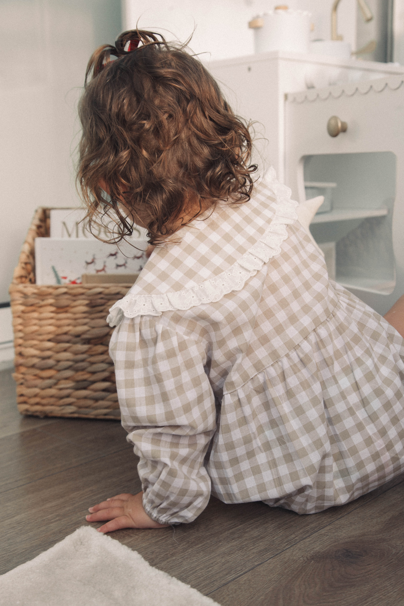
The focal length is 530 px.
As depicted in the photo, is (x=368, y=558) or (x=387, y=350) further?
(x=387, y=350)

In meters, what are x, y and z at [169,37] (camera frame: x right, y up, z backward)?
(-0.09, 0.72, -1.44)

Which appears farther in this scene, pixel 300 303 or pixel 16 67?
pixel 16 67

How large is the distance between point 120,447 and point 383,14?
70.5 inches

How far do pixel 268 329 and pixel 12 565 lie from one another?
413 mm

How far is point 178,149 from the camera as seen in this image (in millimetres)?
677

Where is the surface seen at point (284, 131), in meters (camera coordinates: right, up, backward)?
(0.18, 0.37, -1.15)

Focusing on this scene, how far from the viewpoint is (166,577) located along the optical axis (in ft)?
1.89

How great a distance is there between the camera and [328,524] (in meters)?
0.67

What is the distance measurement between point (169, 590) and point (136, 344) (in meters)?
0.27

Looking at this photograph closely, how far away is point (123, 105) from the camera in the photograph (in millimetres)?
659

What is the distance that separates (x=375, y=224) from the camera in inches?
44.2

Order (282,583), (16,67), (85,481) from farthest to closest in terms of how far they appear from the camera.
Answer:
(16,67), (85,481), (282,583)

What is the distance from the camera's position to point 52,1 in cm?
137

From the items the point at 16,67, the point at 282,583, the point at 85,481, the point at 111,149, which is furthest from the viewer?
the point at 16,67

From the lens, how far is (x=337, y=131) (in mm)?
1036

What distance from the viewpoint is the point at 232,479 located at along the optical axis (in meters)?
0.69

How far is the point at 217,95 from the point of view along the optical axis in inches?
27.7

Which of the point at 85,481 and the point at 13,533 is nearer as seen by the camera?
the point at 13,533

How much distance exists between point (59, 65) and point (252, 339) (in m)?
1.07

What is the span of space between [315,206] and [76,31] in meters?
0.88

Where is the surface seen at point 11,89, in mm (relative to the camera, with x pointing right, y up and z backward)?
(-476, 533, -1325)

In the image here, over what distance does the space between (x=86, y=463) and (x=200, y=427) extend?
0.98 feet
